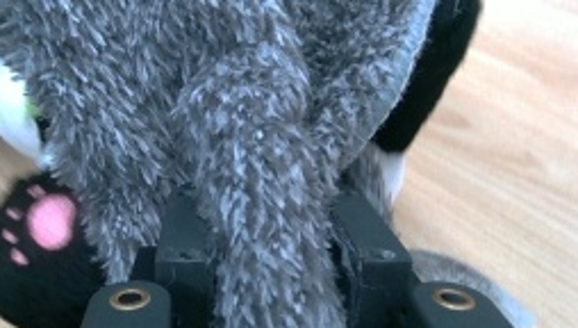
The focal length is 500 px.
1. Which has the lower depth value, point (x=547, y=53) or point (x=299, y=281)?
Point (x=299, y=281) is in front.
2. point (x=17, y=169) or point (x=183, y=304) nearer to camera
Point (x=183, y=304) is closer.
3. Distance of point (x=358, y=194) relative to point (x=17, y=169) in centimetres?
Around 24.3 cm, point to point.
